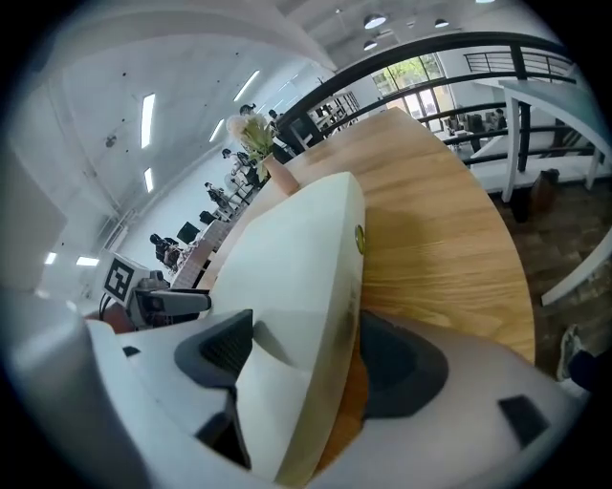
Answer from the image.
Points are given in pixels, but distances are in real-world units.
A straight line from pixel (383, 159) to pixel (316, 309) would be 321 millimeters long.
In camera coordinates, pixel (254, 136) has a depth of 357 millimeters.
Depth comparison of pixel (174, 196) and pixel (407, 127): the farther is pixel (174, 196).
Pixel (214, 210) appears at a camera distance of 5264 millimeters.
